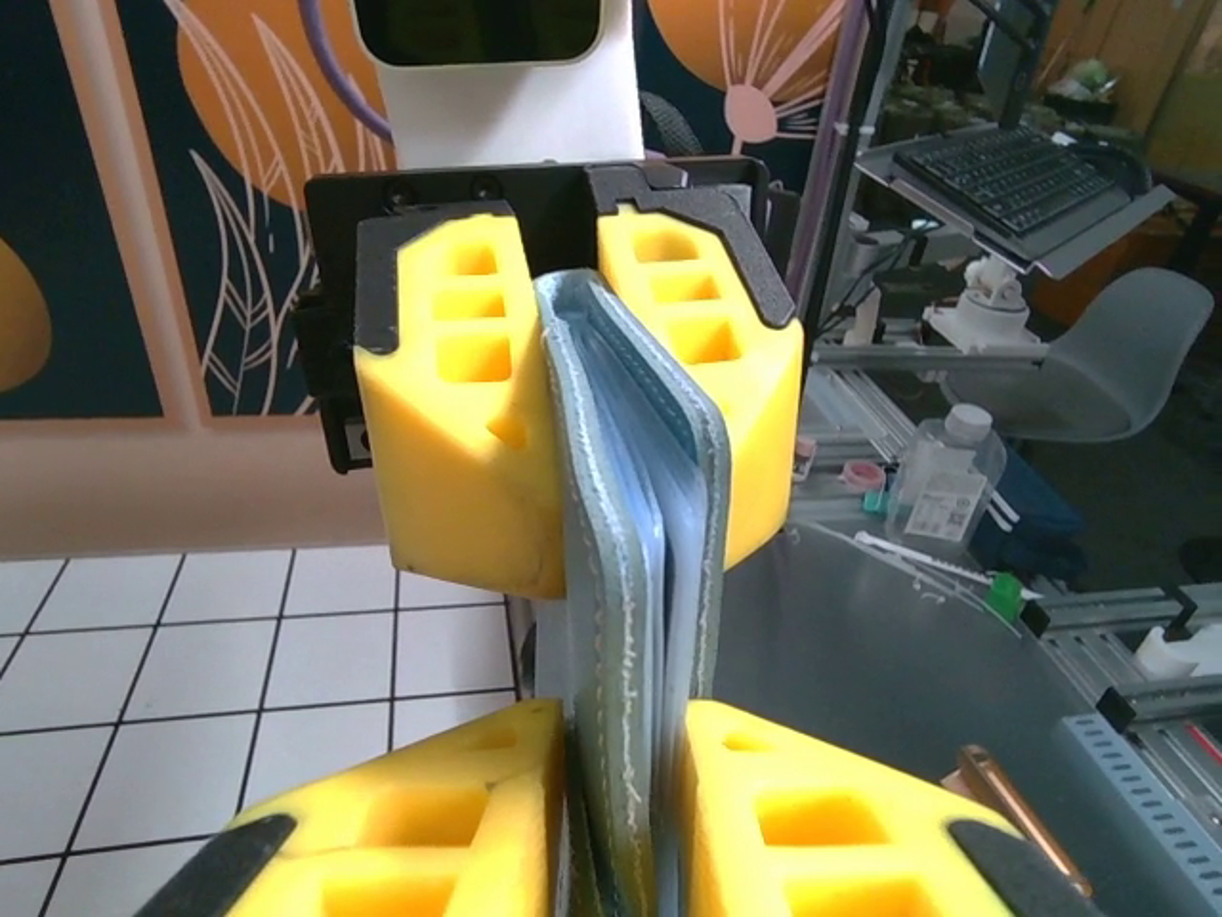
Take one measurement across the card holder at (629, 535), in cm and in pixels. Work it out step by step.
Physical size ≈ 1.6 cm
Edges: (565, 598), (719, 586)
Apparent size = √((719 - 565)² + (598 - 586)²) = 154 px
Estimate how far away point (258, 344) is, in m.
0.69
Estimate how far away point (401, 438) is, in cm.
9.7
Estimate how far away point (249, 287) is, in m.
0.66
